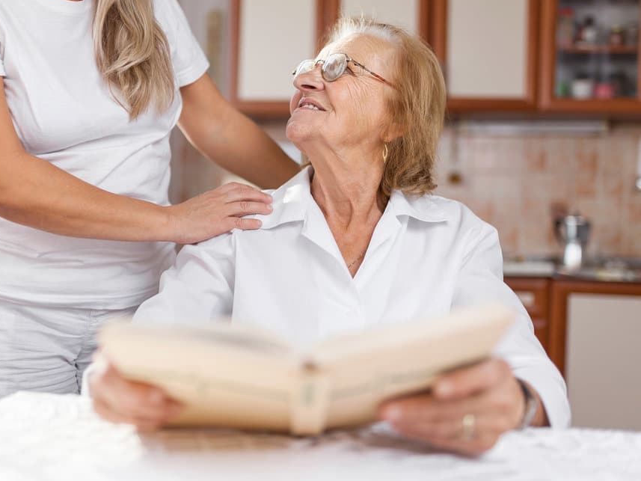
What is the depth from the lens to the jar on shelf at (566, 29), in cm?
334.6
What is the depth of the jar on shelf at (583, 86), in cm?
332.2
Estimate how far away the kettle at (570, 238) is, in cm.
335.0
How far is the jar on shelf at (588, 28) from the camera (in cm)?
337.3
